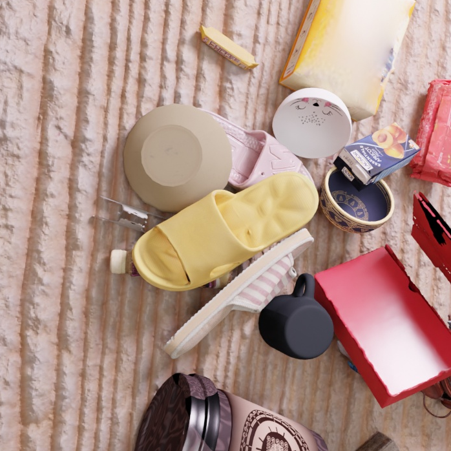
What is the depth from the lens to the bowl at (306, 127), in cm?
86.8
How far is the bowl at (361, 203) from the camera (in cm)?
89.5
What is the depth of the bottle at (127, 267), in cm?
82.0
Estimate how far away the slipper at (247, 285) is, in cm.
83.3
